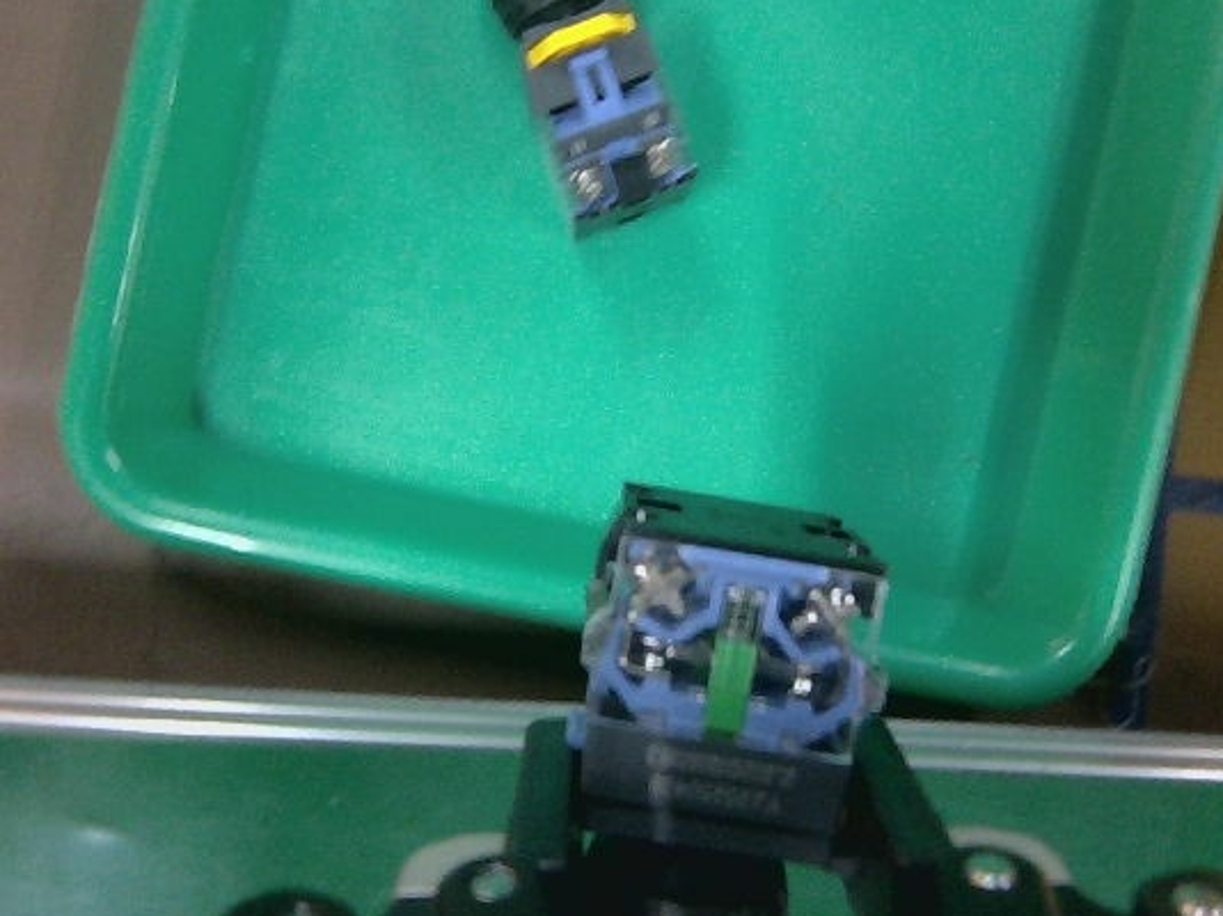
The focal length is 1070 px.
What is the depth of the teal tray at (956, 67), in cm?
24.5
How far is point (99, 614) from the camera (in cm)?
26.4
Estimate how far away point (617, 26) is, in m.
0.232
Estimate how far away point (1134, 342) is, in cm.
25.4
